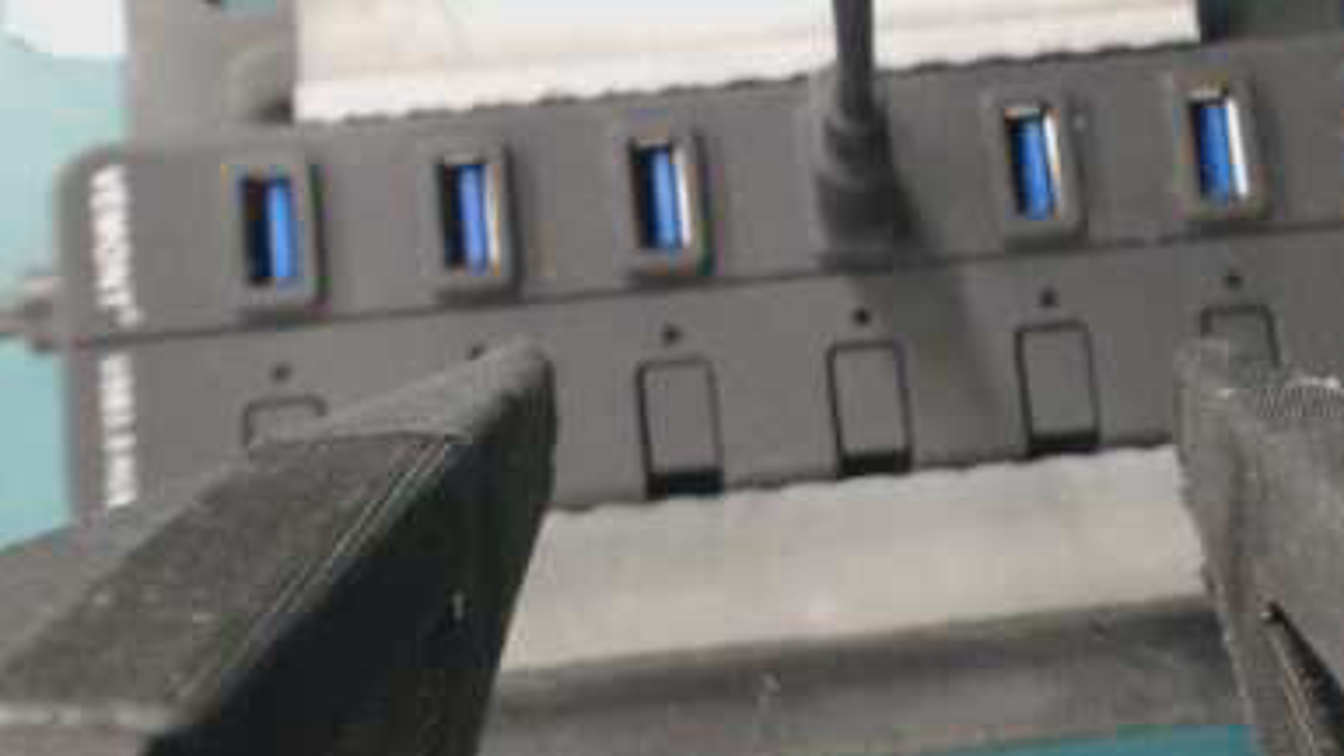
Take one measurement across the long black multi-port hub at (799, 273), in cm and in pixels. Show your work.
Actual size ≈ 4.4 cm
Edge pixels: (782, 85), (818, 478)
Size in the image = √((818 − 782)² + (478 − 85)²) = 395 px
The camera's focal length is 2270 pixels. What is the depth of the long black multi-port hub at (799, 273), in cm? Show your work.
Depth = focal length × actual size ÷ size in the image = 2270 × 4.4 ÷ 395 = 25.3 cm
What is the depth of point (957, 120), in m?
0.251
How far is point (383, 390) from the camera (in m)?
0.241
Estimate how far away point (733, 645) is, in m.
0.240
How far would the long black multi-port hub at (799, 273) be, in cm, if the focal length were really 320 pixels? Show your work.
Depth = focal length × actual size ÷ size in the image = 320 × 4.4 ÷ 395 = 3.6 cm
